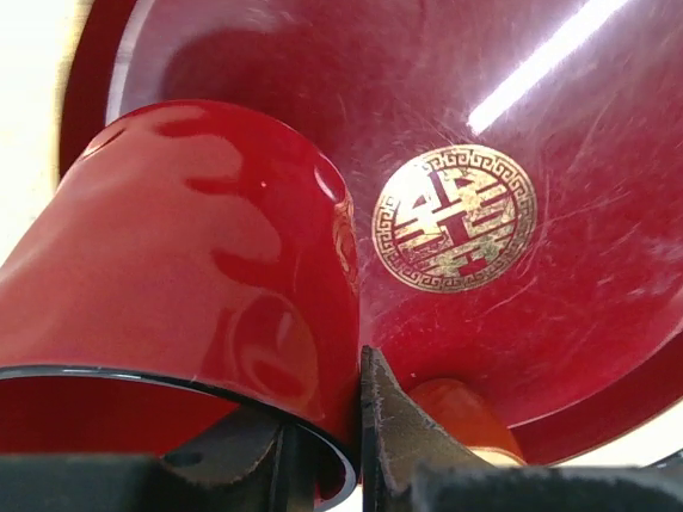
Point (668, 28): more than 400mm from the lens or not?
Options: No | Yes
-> No
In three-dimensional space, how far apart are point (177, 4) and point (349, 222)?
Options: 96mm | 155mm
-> 96mm
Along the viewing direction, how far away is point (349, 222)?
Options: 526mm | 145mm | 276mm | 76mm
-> 145mm
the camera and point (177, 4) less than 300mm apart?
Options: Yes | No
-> Yes
